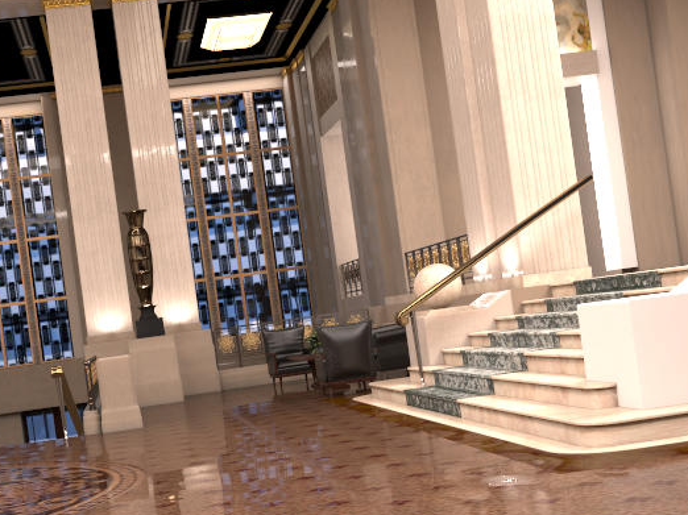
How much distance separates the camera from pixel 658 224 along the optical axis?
19399mm

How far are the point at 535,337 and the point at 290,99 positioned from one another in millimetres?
15951

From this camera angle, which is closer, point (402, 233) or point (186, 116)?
point (402, 233)

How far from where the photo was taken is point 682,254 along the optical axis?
1935 cm

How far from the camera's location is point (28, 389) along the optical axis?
23.5 metres

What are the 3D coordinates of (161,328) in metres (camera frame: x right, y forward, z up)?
(-2.60, 16.33, -1.01)

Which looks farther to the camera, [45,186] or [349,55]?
[45,186]

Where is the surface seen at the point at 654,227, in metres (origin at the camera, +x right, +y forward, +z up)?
(5.02, 19.38, 0.48)

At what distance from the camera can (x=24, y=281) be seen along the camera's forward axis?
24.5 metres

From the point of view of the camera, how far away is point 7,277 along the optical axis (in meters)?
24.5

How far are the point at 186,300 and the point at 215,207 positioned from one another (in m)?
7.78

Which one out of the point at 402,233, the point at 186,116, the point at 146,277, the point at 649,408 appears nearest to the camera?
the point at 649,408

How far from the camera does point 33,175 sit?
24.7 metres

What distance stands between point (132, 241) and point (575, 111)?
465 inches

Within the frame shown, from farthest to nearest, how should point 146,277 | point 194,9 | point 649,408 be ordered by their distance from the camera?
point 194,9
point 146,277
point 649,408

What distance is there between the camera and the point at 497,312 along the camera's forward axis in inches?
474

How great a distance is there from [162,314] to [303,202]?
7.88 metres

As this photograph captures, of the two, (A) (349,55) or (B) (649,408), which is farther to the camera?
(A) (349,55)

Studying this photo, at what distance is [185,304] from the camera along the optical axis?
17.9m

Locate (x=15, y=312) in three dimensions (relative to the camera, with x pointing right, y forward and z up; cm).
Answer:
(-706, 2447, -119)

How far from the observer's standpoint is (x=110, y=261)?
58.1 ft

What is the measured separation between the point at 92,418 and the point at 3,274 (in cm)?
1303

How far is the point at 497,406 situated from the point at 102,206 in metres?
10.6
